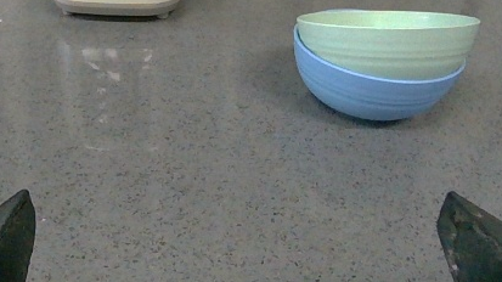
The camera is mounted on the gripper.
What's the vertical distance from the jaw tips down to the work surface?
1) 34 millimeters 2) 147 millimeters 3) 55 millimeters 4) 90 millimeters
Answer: 2
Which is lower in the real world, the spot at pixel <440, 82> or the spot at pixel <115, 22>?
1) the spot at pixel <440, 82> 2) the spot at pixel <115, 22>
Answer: 2
